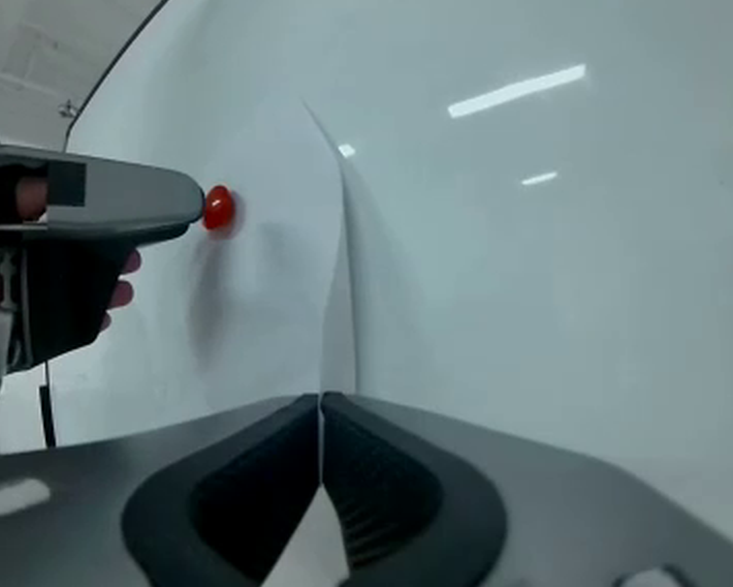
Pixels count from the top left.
(1) Work out how far the spot at x=333, y=44 is from the spot at x=599, y=147. Give it in cm. Reply in plain English.
Solution: ~14.9 cm
(2) Tell me how far it is between the spot at x=383, y=108 and the spot at x=525, y=34. Give it in cm. Reply in plain English.
Solution: Around 7.5 cm.
(3) How far back is the spot at x=370, y=94 relative to the spot at x=525, y=34, as seen by the camera (cm)? Reply in plain English.
Solution: Just about 3.3 cm.
(4) How far off is the spot at x=104, y=257 from whoever took this picture (cm)? Reply in plain English.
Solution: That's 12.7 cm.
(5) Guess how far the spot at x=333, y=44 is from the lens. Give it in cm. Reply in plain English.
Solution: Looks like 14.5 cm.
